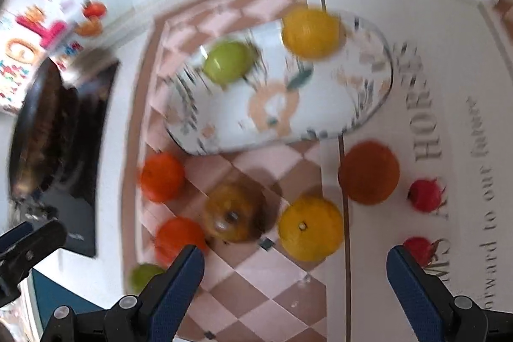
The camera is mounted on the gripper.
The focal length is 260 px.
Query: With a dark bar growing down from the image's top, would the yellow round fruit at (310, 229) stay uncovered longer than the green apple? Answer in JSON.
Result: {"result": "yes"}
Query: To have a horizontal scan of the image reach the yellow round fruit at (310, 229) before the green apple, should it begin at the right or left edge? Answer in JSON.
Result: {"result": "right"}
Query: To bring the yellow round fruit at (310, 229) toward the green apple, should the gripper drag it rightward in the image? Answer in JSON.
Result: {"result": "no"}
